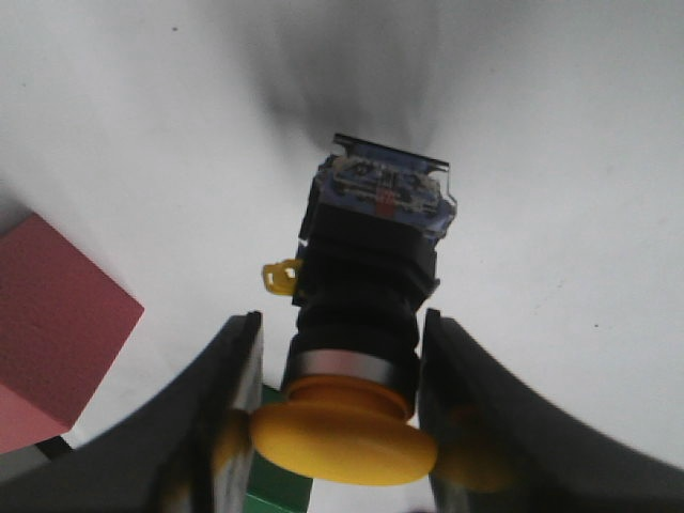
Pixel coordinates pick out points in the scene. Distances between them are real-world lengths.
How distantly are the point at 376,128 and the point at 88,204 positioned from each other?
11.1 centimetres

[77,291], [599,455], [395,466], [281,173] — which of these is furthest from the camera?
[77,291]

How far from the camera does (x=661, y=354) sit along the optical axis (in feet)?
0.621

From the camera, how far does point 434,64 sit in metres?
0.138

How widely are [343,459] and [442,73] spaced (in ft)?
0.319

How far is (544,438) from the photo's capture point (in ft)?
0.217

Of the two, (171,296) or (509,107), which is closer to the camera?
(509,107)

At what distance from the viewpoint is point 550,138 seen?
0.145m

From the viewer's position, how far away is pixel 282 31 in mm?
139

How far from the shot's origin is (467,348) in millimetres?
96

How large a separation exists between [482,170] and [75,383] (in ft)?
0.516

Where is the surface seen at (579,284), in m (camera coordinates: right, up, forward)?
(0.079, -0.016, 0.176)

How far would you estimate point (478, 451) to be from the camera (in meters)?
0.080

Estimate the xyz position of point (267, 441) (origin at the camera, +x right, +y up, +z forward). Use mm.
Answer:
(-13, -36, 93)

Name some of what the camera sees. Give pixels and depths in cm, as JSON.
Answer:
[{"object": "button", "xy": [364, 289], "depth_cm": 11.5}]

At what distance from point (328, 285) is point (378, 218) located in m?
0.019

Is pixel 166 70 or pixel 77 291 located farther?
pixel 77 291

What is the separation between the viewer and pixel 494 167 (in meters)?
0.154
